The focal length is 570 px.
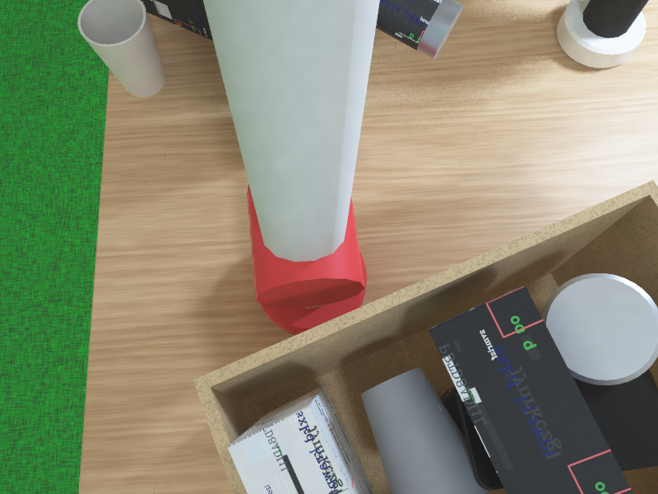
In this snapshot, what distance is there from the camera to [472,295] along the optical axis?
54.3 cm

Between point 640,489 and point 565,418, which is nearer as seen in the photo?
point 565,418

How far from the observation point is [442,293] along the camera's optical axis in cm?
45.6

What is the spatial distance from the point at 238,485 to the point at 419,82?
54.2 cm

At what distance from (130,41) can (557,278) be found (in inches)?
21.22

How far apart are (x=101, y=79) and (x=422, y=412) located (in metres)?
1.63

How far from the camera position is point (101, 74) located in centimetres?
174.6

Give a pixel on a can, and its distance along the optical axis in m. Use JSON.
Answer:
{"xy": [603, 328], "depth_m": 0.432}

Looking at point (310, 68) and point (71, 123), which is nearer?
point (310, 68)

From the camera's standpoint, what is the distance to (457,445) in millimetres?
446

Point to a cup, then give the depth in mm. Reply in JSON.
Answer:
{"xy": [130, 53], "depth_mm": 643}

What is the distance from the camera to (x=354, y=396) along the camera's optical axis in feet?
1.99

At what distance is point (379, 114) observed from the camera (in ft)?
2.36

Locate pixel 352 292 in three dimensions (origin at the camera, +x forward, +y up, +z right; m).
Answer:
(0.501, -0.040, 0.021)

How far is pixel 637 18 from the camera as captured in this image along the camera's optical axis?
2.360 ft

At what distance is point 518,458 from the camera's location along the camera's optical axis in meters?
0.37

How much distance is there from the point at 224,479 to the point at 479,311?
1.136 ft

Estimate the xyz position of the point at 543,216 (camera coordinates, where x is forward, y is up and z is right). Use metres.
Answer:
(0.673, 0.036, 0.252)

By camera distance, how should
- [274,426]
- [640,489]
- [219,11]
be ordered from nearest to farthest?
[219,11], [274,426], [640,489]
